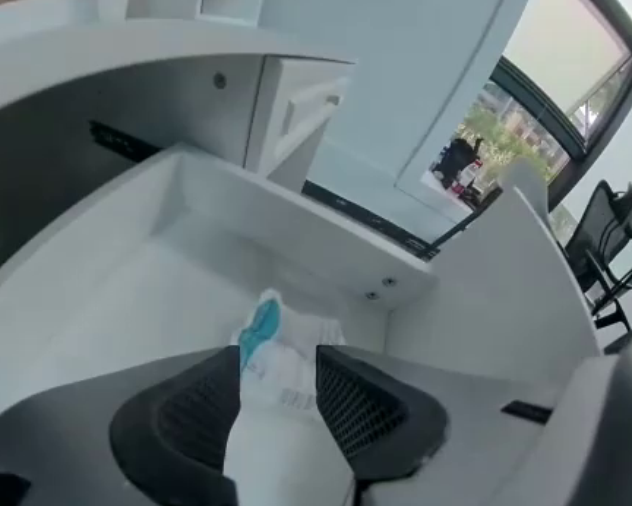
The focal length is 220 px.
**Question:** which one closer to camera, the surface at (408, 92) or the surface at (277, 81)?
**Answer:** surface at (277, 81)

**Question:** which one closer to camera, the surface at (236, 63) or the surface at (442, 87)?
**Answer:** surface at (236, 63)

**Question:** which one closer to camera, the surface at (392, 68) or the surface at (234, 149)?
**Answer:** surface at (234, 149)

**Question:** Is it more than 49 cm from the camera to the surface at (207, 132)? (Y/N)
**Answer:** N

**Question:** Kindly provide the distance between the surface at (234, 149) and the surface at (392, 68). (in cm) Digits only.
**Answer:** 95.0

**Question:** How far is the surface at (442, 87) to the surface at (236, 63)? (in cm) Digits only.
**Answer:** 105.6

